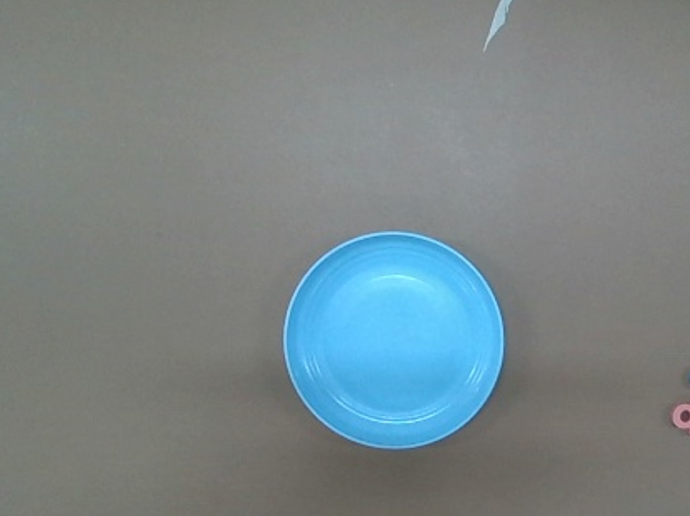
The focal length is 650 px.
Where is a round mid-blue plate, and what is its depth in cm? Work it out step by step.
Position in the image: (394, 323)
Edge pixels: (284, 340), (502, 340)
Span in the image = 502 - 284 = 218 px
Actual span ≈ 19.7 cm
Depth = focal length · actual span / span in the image = 650 · 19.7 / 218 = 58.7 cm
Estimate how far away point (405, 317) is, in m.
0.598
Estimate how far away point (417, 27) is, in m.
0.572
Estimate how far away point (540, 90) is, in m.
0.579
